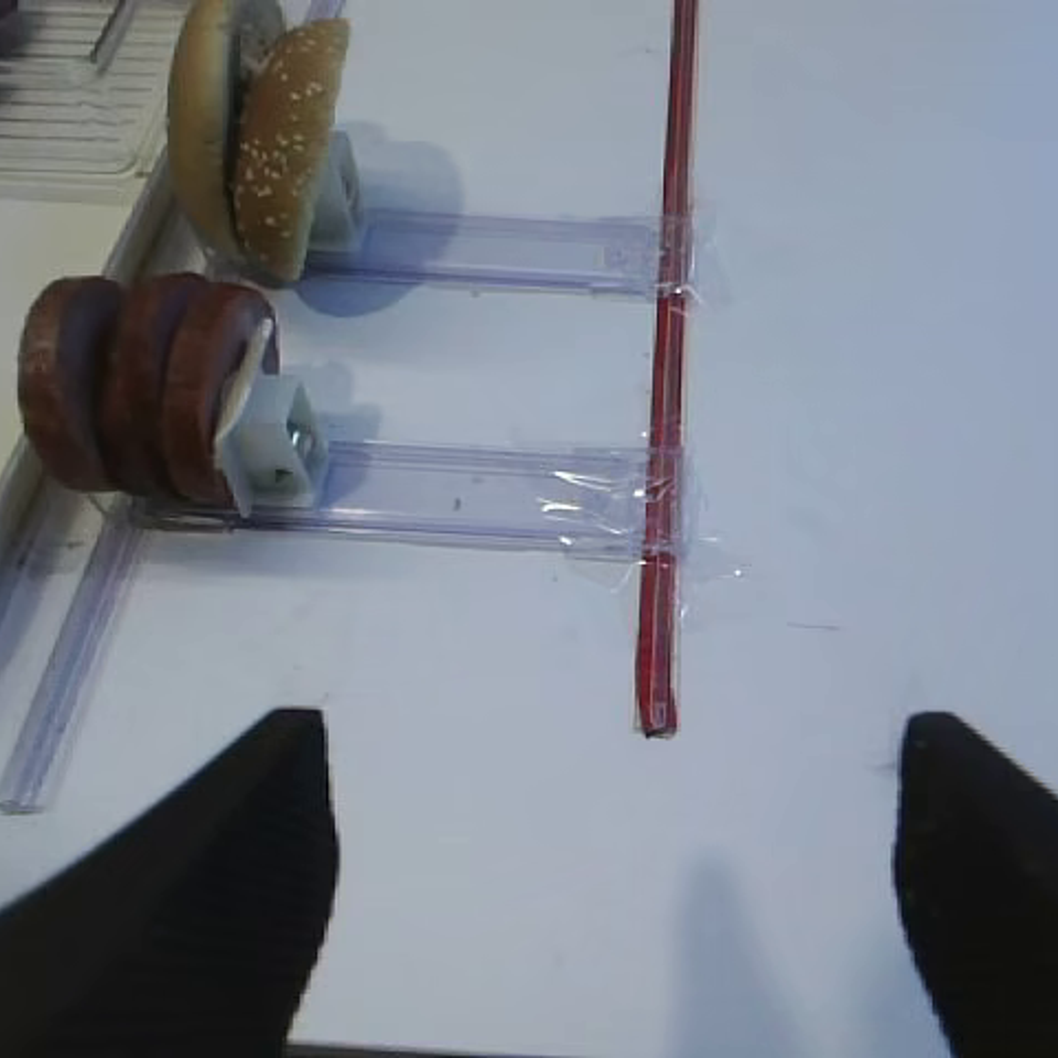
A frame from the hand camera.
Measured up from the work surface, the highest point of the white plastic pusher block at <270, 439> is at 2 in.
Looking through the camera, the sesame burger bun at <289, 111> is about 13 in away.
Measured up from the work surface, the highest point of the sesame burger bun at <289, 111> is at 3 in.
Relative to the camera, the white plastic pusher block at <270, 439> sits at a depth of 12 in.
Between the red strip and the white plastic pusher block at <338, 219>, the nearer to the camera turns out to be the red strip.
